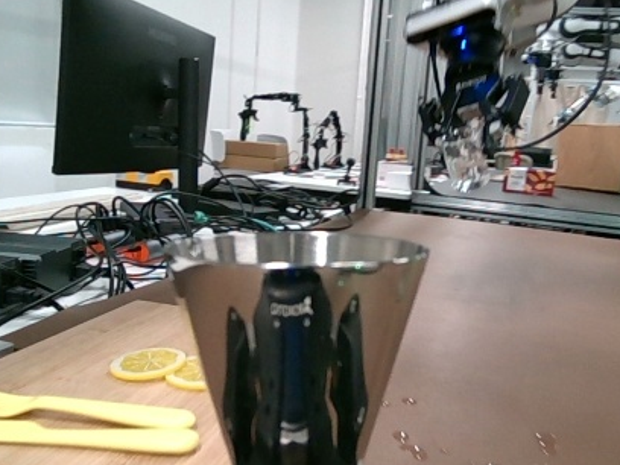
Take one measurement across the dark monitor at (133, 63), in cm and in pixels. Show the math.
Real span ~ 30.8 cm
Edges: (121, 170), (140, 5)
Span in the image = sqrt((140 - 121)**2 + (170 - 5)**2) = 166 px
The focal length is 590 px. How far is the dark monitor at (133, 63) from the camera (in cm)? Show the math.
Distance = focal length * real span / span in the image = 590 * 30.8 / 166 = 109.5 cm
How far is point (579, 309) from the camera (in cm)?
79.6
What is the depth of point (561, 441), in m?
0.436
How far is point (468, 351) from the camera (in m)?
0.605
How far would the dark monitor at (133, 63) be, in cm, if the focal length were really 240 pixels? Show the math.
Distance = focal length * real span / span in the image = 240 * 30.8 / 166 = 44.5 cm
